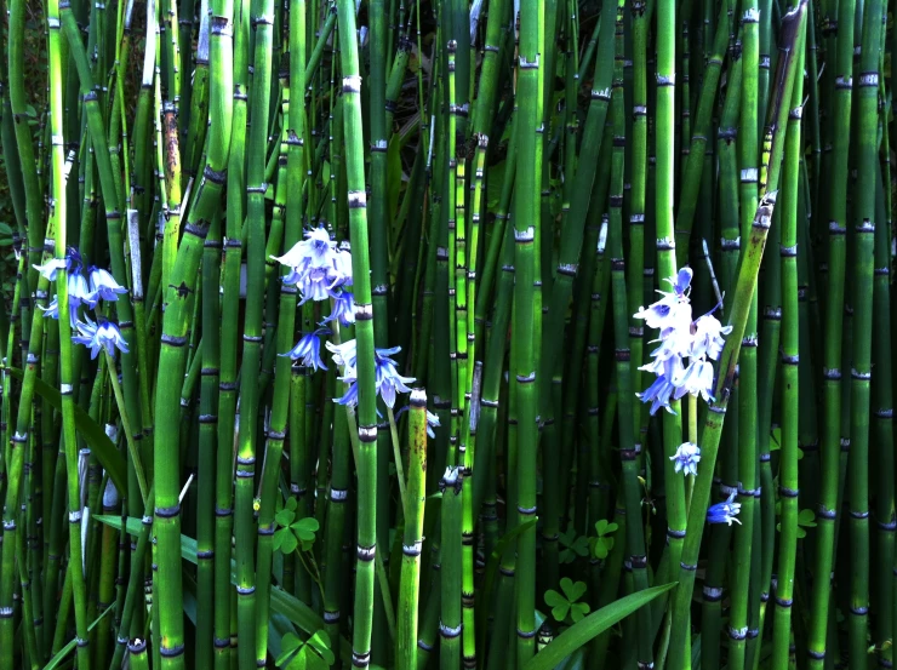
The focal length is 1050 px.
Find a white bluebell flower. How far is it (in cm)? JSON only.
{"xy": [100, 337], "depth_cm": 59.6}
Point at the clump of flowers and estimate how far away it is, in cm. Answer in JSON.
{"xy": [332, 285], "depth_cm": 52.8}
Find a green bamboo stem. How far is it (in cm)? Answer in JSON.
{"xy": [787, 376], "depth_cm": 58.8}
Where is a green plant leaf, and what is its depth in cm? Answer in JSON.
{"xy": [85, 431], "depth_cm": 62.1}
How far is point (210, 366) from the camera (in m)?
0.575
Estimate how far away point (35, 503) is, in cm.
76.0
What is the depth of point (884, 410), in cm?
65.3
